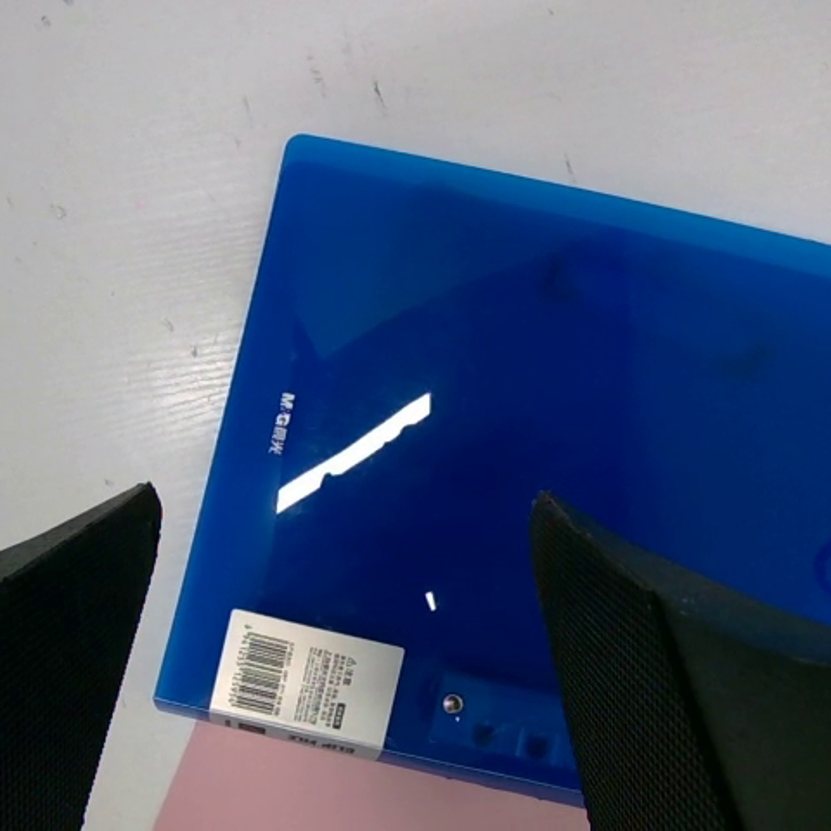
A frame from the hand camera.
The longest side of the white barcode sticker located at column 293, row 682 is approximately 7.0 centimetres.
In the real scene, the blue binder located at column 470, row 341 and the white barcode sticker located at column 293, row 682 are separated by 15.3 centimetres, point to point.
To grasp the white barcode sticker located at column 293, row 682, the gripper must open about 4.6 centimetres.
